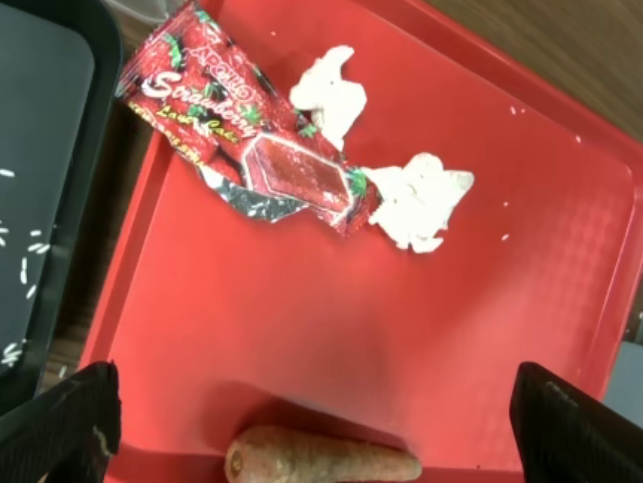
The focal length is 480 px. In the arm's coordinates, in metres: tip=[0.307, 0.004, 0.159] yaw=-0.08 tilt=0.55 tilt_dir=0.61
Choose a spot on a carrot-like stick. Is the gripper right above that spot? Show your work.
Carrot-like stick: pixel (277, 453)
Spot straight below the gripper: (176, 246)
Offset right in the image ≈ 0.044 m
Offset up in the image ≈ -0.109 m
Image right, in the arm's axes = (cos(yaw), sin(yaw)) = (cos(-0.08), sin(-0.08)) = (0.997, -0.080)
Image up, in the arm's axes = (-sin(yaw), cos(yaw)) = (0.080, 0.997)
Move = offset right * image right + offset up * image up = 0.044 * (0.997, -0.080) + (-0.109) * (0.080, 0.997) = (0.035, -0.112) m
New position = tip + move = (0.307, 0.004) + (0.035, -0.112) = (0.342, -0.108) m
Length of the move = sqrt(0.035^2 + (-0.112)^2) = 0.117 m
Lined up (within 0.02 m)? 0.117 >= 0.02, so no
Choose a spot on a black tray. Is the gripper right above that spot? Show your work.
Black tray: pixel (9, 38)
Spot straight below the gripper: (176, 246)
Offset right in the image ≈ -0.069 m
Offset up in the image ≈ 0.096 m
Image right, in the arm's axes = (cos(yaw), sin(yaw)) = (cos(-0.08), sin(-0.08)) = (0.997, -0.080)
Image up, in the arm's axes = (-sin(yaw), cos(yaw)) = (0.080, 0.997)
Move = offset right * image right + offset up * image up = -0.069 * (0.997, -0.080) + 0.096 * (0.080, 0.997) = (-0.061, 0.101) m
New position = tip + move = (0.307, 0.004) + (-0.061, 0.101) = (0.246, 0.105) m
Length of the move = sqrt((-0.061)^2 + 0.101^2) = 0.118 m
Lined up (within 0.02 m)? 0.118 >= 0.02, so no
